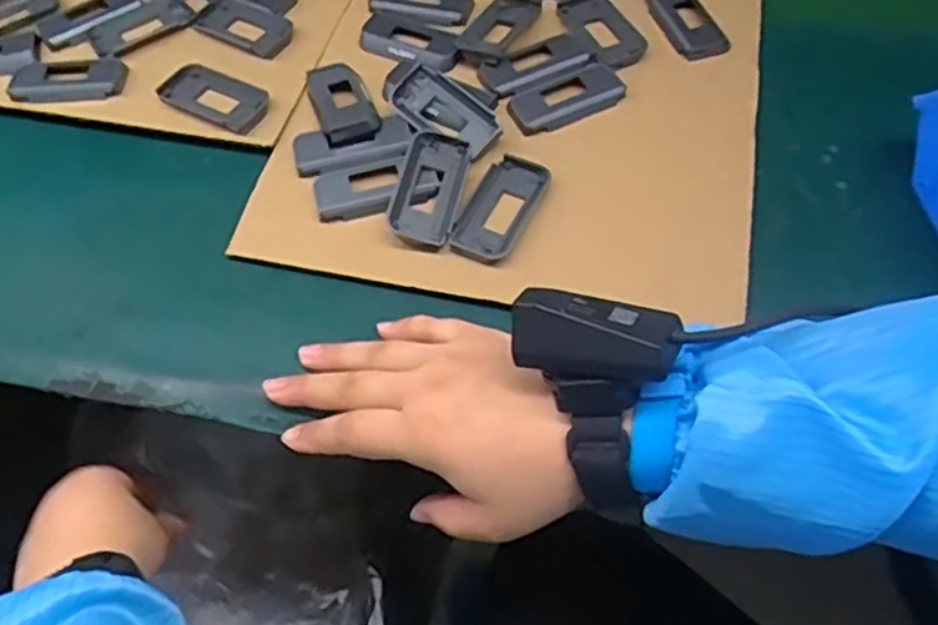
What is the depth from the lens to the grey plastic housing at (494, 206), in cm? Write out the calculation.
Opposite edges: (527, 161), (471, 259)
Real size across the line of sight ≈ 6.9 cm
Size in pixels = √((527 − 471)² + (259 − 161)²) = 113 px
Focal length ≈ 770 px
Distance from the camera = focal length × real size / size in pixels = 770 × 6.9 / 113 = 47.0 cm
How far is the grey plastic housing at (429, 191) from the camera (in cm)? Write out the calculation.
Opposite edges: (448, 137), (411, 246)
Real size across the line of sight ≈ 7.0 cm
Size in pixels = √((448 − 411)² + (246 − 137)²) = 115 px
Distance from the camera = focal length × real size / size in pixels = 770 × 7.0 / 115 = 46.9 cm
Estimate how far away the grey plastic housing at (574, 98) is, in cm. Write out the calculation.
Opposite edges: (514, 122), (621, 78)
Real size across the line of sight ≈ 7.6 cm
Size in pixels = √((621 − 514)² + (122 − 78)²) = 116 px
Distance from the camera = focal length × real size / size in pixels = 770 × 7.6 / 116 = 50.4 cm
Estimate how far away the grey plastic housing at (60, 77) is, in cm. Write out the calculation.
Opposite edges: (8, 83), (127, 77)
Real size across the line of sight ≈ 8.4 cm
Size in pixels = √((127 − 8)² + (83 − 77)²) = 119 px
Distance from the camera = focal length × real size / size in pixels = 770 × 8.4 / 119 = 54.4 cm
